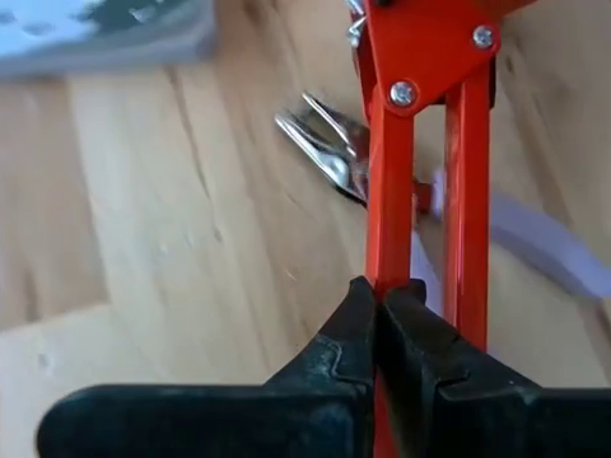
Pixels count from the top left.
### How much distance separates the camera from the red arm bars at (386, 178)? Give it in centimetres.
approximately 10.3 cm

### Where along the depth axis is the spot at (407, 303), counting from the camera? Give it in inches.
approximately 3.5 in

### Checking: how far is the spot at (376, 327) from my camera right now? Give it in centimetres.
approximately 8.5 cm

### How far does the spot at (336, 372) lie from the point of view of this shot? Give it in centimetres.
approximately 6.1 cm

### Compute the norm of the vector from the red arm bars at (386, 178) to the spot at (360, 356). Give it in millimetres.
approximately 51 mm

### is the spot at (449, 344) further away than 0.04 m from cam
yes

